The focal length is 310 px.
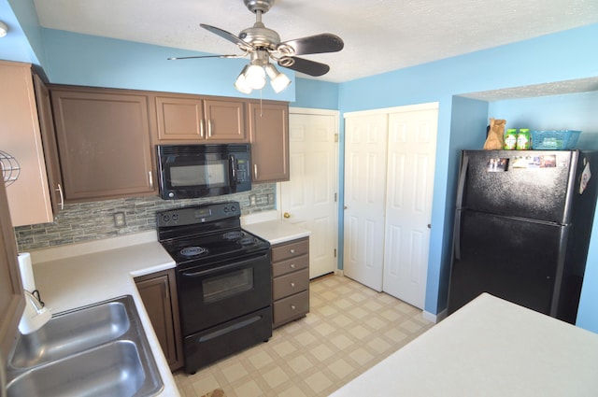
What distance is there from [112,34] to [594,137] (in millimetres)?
3420

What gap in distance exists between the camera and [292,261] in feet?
8.88

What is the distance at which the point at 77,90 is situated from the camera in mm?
1899

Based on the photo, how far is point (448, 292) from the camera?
2801mm

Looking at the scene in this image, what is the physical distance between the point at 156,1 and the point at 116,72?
733 mm

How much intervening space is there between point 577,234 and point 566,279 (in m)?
0.34

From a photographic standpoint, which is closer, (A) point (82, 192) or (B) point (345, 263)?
(A) point (82, 192)

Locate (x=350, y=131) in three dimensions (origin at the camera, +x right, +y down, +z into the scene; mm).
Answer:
(581, -754, 3439)

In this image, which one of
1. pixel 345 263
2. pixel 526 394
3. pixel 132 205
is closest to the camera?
pixel 526 394

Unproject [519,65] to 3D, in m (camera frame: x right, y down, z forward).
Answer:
(1.52, -0.92, 2.13)

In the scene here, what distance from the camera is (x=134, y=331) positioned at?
130 cm

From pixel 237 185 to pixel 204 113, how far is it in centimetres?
61

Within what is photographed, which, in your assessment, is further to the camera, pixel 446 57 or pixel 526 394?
pixel 446 57

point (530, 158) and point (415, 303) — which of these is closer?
point (530, 158)

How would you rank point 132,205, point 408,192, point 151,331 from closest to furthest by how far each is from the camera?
1. point 151,331
2. point 132,205
3. point 408,192

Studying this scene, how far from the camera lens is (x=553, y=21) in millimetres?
1776

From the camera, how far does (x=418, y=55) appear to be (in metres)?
2.41

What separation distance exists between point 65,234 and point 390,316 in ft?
9.08

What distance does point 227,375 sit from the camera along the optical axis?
221cm

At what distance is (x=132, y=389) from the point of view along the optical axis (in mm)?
1167

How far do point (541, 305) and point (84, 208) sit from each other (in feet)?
10.8

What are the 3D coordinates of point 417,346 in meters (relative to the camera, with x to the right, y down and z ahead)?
(0.43, 0.54, 1.12)

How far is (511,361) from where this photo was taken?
1.05m
